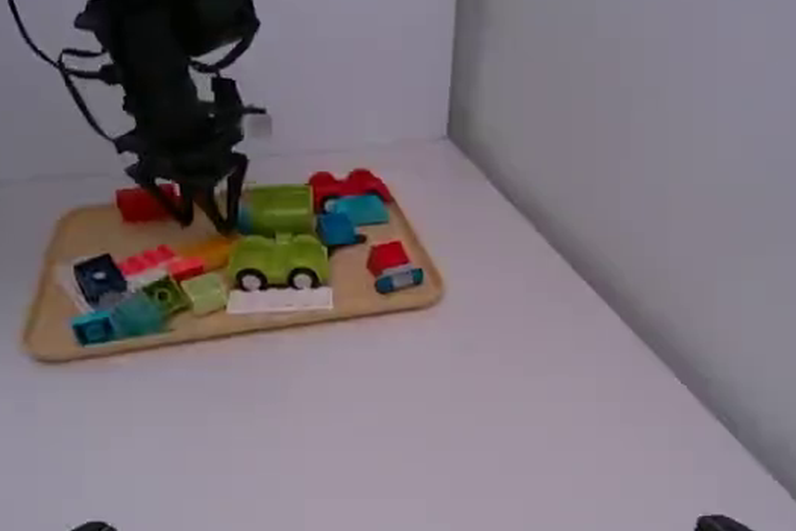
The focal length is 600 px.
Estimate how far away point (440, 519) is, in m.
0.391
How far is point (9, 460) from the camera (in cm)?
41.3
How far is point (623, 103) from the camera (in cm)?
55.1
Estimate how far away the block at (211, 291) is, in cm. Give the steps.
Real size: about 3.3 cm
Edges: (190, 299), (226, 287)
Size in pixels = sqrt((226 - 190)^2 + (299 - 287)^2) = 38 px
Distance from the camera = focal length * real size / size in pixels = 600 * 3.3 / 38 = 52.1 cm
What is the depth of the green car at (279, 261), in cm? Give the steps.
Real size: about 9.3 cm
Edges: (229, 263), (327, 260)
Size in pixels = sqrt((327 - 229)^2 + (263 - 260)^2) = 98 px
Distance from the camera = focal length * real size / size in pixels = 600 * 9.3 / 98 = 56.9 cm
